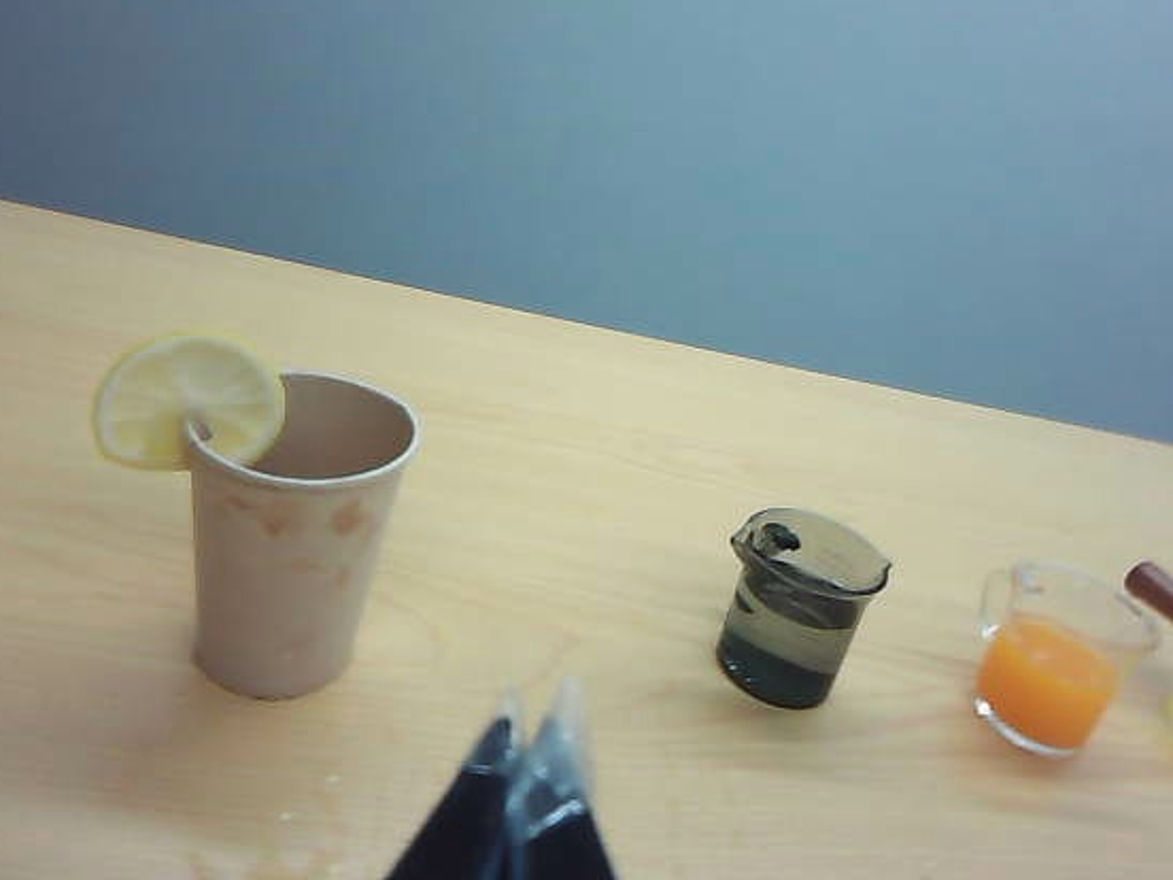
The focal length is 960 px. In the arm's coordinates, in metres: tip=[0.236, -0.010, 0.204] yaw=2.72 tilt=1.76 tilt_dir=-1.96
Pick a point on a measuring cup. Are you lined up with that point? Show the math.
Measuring cup: at (800, 604)
Spot straight below the gripper: below the picture
Gap right in the picture ≈ 0.103 m
Gap up in the picture ≈ 0.245 m
Picture right, in the arm's axes = (cos(yaw), sin(yaw)) = (cos(2.72), sin(2.72)) = (-0.912, 0.409)
Picture up, in the arm's axes = (-sin(yaw), cos(yaw)) = (-0.409, -0.912)
Move = gap right * picture right + gap up * picture up = 0.103 * (-0.912, 0.409) + 0.245 * (-0.409, -0.912) = (-0.194, -0.181) m
New position = tip + move = (0.236, -0.010) + (-0.194, -0.181) = (0.042, -0.191) m
Length of the move = sqrt((-0.194)^2 + (-0.181)^2) = 0.265 m
Lined up (within 0.02 m)? 0.265 >= 0.02, so no
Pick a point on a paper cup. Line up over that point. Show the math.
Paper cup: at (296, 532)
Spot straight below the gripper: below the picture
Gap right in the picture ≈ -0.074 m
Gap up in the picture ≈ 0.187 m
Picture right, in the arm's axes = (cos(yaw), sin(yaw)) = (cos(2.72), sin(2.72)) = (-0.912, 0.409)
Picture up, in the arm's axes = (-sin(yaw), cos(yaw)) = (-0.409, -0.912)
Move = gap right * picture right + gap up * picture up = -0.074 * (-0.912, 0.409) + 0.187 * (-0.409, -0.912) = (-0.009, -0.201) m
New position = tip + move = (0.236, -0.010) + (-0.009, -0.201) = (0.227, -0.211) m
Length of the move = sqrt((-0.009)^2 + (-0.201)^2) = 0.201 m
Lined up before moving (within 0.02 m)? 0.201 >= 0.02, so no
